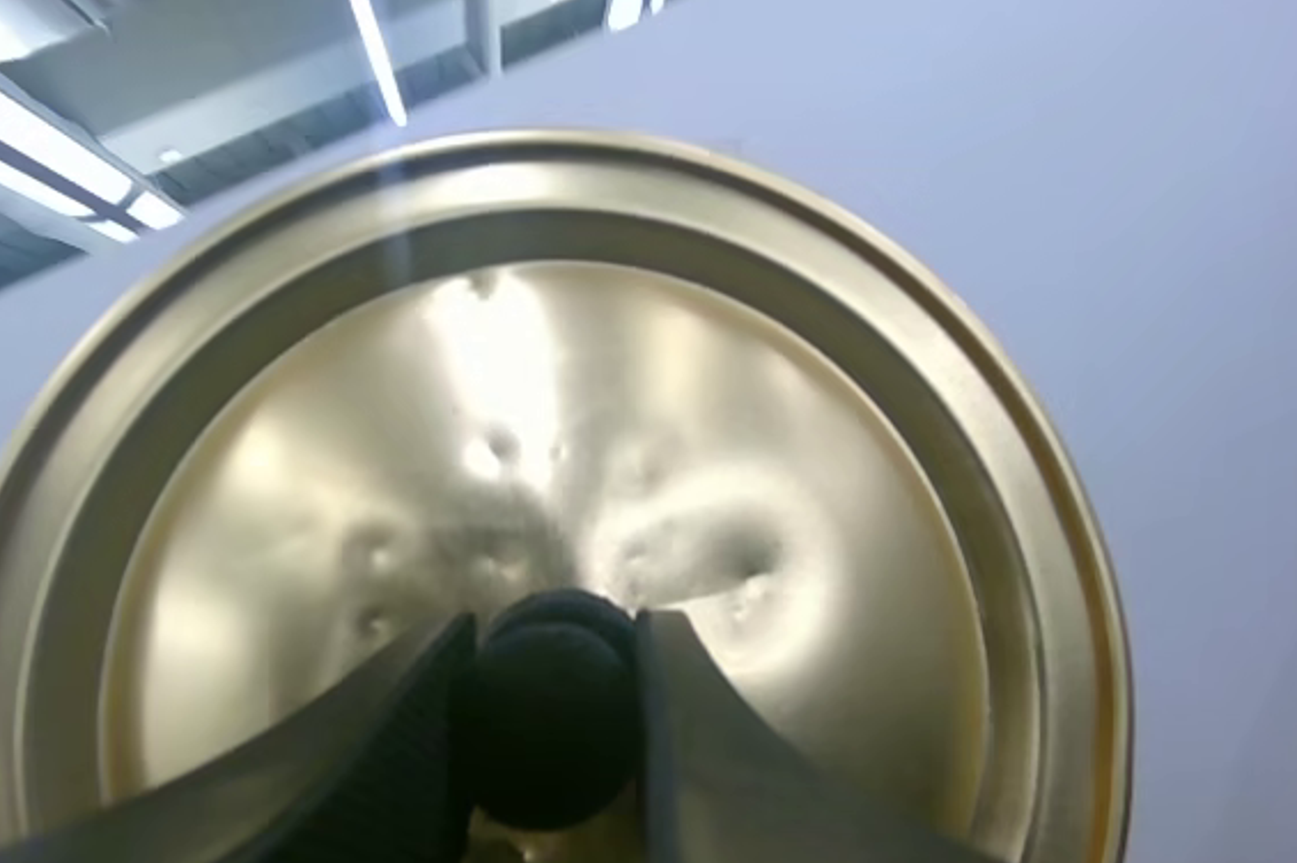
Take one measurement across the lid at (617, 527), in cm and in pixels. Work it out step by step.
True size ≈ 17.3 cm
Edge pixels: (0, 470), (1108, 574)
Size in pixels = sqrt((1108 - 0)^2 + (574 - 470)^2) = 1113 px
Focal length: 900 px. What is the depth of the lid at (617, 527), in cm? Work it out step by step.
Depth = focal length * true size / size in pixels = 900 * 17.3 / 1113 = 14.0 cm
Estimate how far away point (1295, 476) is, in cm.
45.0
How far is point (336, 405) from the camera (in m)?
0.149
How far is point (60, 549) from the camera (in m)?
0.138
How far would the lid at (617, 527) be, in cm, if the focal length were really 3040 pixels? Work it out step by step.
Depth = focal length * true size / size in pixels = 3040 * 17.3 / 1113 = 47.3 cm
